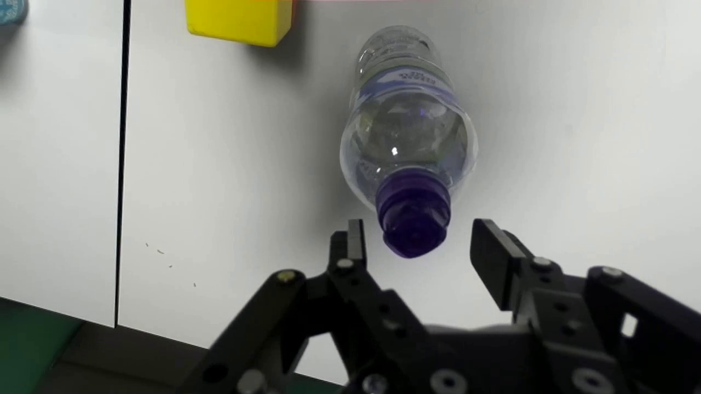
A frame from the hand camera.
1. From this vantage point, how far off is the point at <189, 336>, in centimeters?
63.8
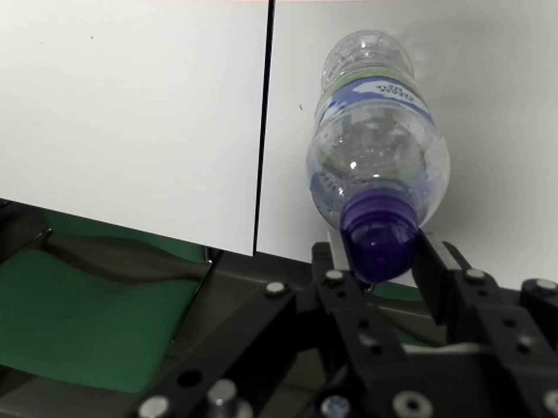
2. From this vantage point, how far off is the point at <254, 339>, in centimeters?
9.9
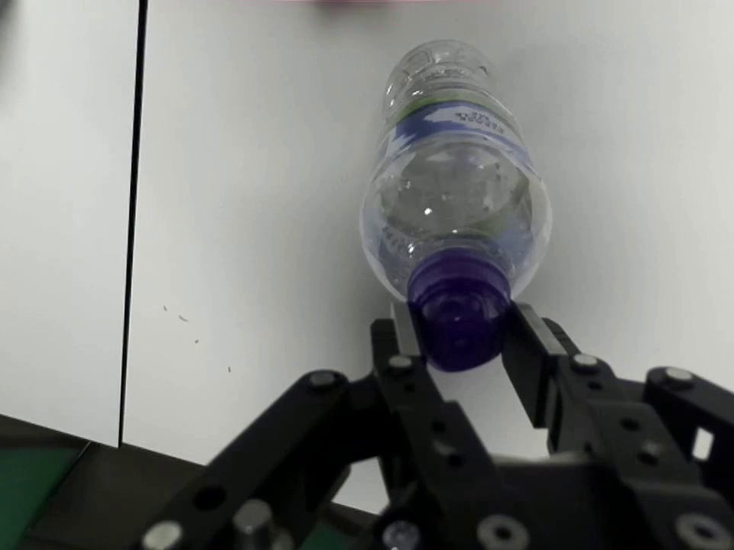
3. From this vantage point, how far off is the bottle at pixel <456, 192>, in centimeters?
19.1
